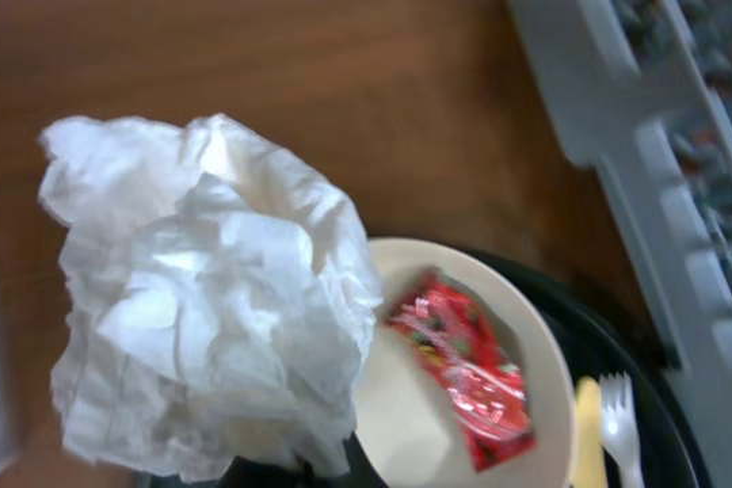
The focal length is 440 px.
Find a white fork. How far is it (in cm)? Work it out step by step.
Location: (620, 435)
Endpoints: (600, 434), (635, 430)
Size in the image = √((635 − 600)² + (434 − 430)²) = 35 px
Real size ≈ 2.3 cm
Depth = focal length × real size / size in the image = 440 × 2.3 / 35 = 28.9 cm
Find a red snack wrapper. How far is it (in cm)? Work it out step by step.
Location: (438, 317)
Endpoints: (419, 287), (517, 453)
Size in the image = √((517 − 419)² + (453 − 287)²) = 193 px
Real size ≈ 11.8 cm
Depth = focal length × real size / size in the image = 440 × 11.8 / 193 = 26.9 cm
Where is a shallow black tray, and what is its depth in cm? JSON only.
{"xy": [598, 354], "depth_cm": 30.0}
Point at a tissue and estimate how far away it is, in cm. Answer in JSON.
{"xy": [216, 259], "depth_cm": 10.2}
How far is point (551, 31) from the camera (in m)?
0.31
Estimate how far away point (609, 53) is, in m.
0.27
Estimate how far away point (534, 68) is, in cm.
33.2
